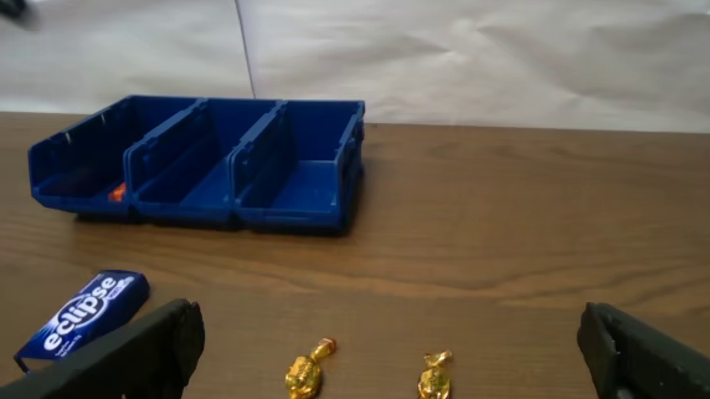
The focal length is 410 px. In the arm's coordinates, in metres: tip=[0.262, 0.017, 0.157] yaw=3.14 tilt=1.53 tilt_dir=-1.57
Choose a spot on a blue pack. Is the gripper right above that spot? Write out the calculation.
Blue pack: at (103, 306)
Spot straight below the gripper: below the picture
Error right in the picture: about -0.206 m
Error up in the picture: about 0.121 m
Picture right, in the arm's axes = (cos(yaw), sin(yaw)) = (cos(3.14), sin(3.14)) = (-1.000, 0.002)
Picture up, in the arm's axes = (-sin(yaw), cos(yaw)) = (-0.002, -1.000)
Move = error right * picture right + error up * picture up = -0.206 * (-1.000, 0.002) + 0.121 * (-0.002, -1.000) = (0.206, -0.121) m
Goal = tip + move = (0.262, 0.017) + (0.206, -0.121) = (0.468, -0.104) m
Distance to move = sqrt(0.206^2 + (-0.121)^2) = 0.239 m
Lined up (within 0.02 m)? 0.239 >= 0.02, so no
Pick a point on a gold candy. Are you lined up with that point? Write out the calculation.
Gold candy: at (304, 374)
Spot straight below the gripper: below the picture
Error right in the picture: about -0.060 m
Error up in the picture: about 0.083 m
Picture right, in the arm's axes = (cos(yaw), sin(yaw)) = (cos(3.14), sin(3.14)) = (-1.000, 0.002)
Picture up, in the arm's axes = (-sin(yaw), cos(yaw)) = (-0.002, -1.000)
Move = error right * picture right + error up * picture up = -0.060 * (-1.000, 0.002) + 0.083 * (-0.002, -1.000) = (0.060, -0.083) m
Goal = tip + move = (0.262, 0.017) + (0.060, -0.083) = (0.322, -0.066) m
Distance to move = sqrt(0.060^2 + (-0.083)^2) = 0.102 m
Lined up (within 0.02 m)? 0.102 >= 0.02, so no
